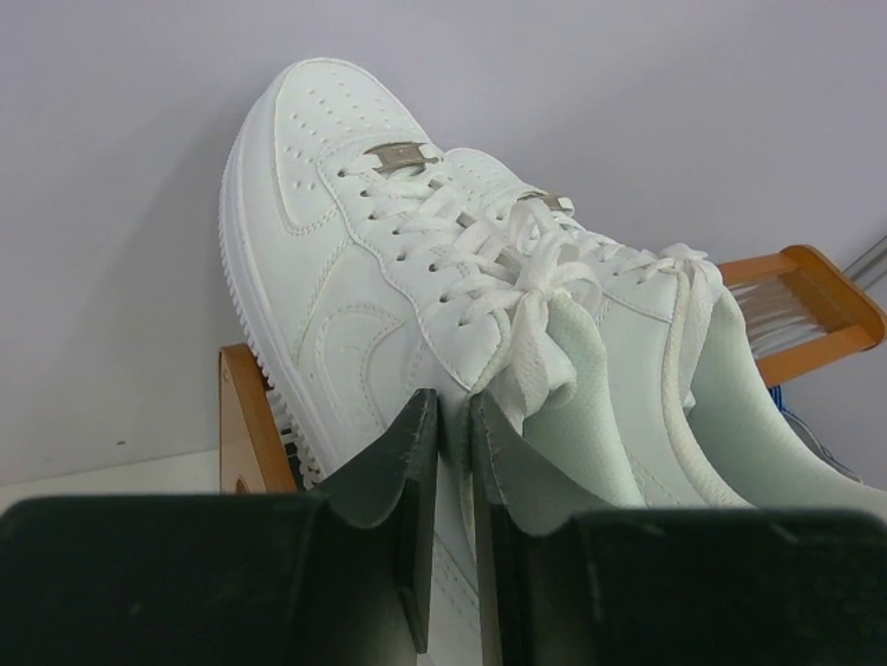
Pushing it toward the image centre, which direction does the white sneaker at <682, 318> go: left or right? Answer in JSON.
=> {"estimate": "left"}
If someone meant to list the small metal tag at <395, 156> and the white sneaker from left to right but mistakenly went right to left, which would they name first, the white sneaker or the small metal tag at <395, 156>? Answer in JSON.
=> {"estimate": "the white sneaker"}
